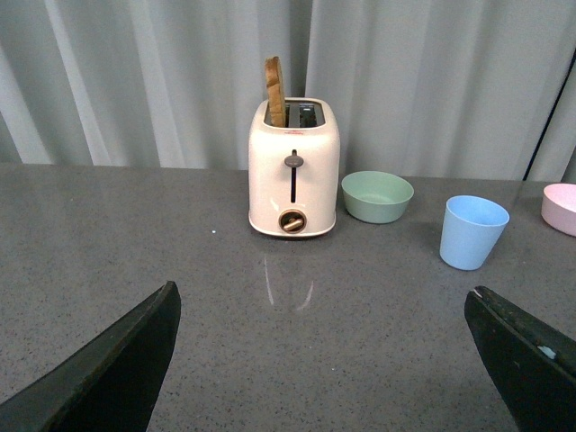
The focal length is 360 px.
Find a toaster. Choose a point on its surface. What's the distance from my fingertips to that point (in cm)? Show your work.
Where the fingertips would meet: at (319, 296), depth ≈ 10.2 cm
Toaster: at (294, 157), depth ≈ 45.4 cm
Forward = object depth - fingertip depth = 45.4 - 10.2 = 35.2 cm
Right of the fingertips ≈ 0.0 cm
Down from the fingertips ≈ -10.1 cm
Distance = sqrt(forward^2 + right^2 + down^2) = sqrt(35.2^2 + 0.0^2 + (-10.1)^2) = 36.6 cm
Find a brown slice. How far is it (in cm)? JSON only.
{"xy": [274, 85], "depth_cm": 49.4}
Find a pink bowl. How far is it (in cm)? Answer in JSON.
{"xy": [559, 202], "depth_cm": 62.8}
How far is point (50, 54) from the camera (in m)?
0.66
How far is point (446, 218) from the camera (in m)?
0.48
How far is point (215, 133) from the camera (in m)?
0.75
